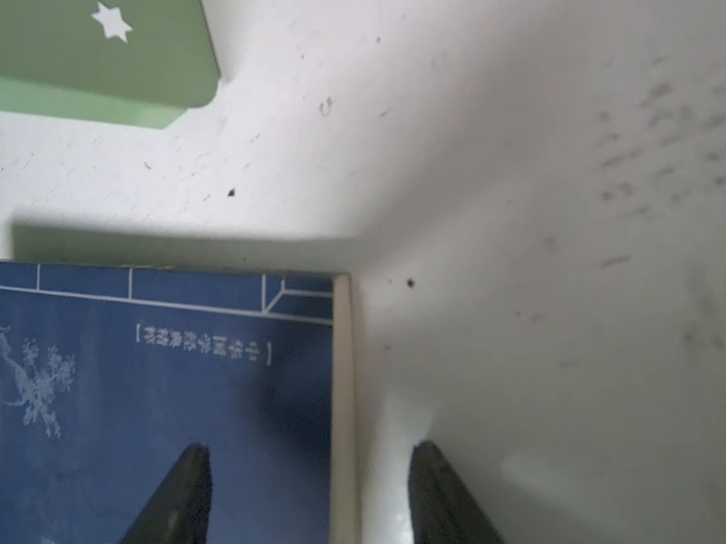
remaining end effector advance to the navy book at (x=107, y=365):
4.0 centimeters
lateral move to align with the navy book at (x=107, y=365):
6.3 centimeters to the left
